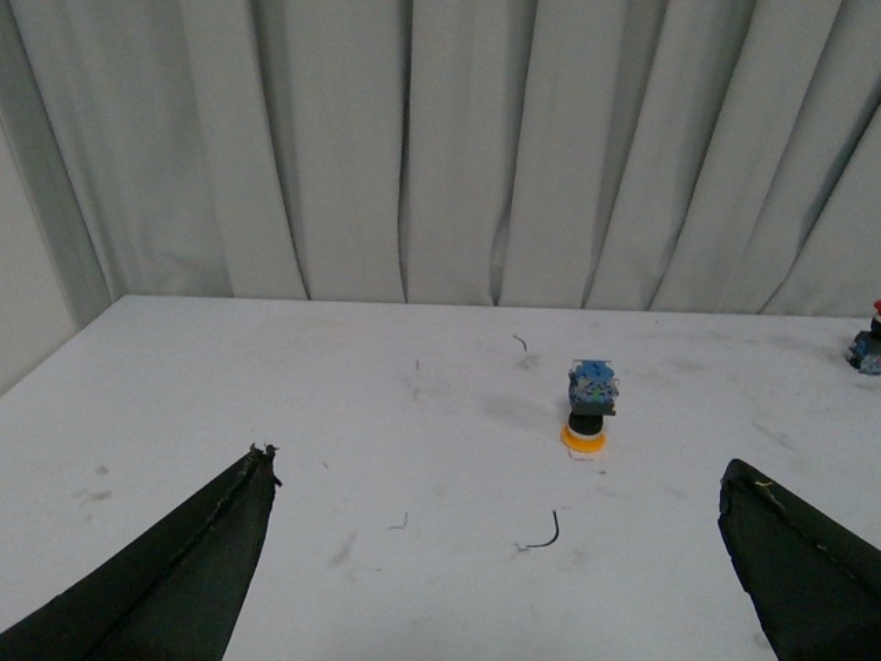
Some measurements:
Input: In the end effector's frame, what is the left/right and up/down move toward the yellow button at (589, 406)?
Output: Move the gripper 11.5 centimeters right and 20.6 centimeters down.
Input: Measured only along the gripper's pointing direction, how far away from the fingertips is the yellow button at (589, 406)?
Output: Estimated 28.7 centimeters.
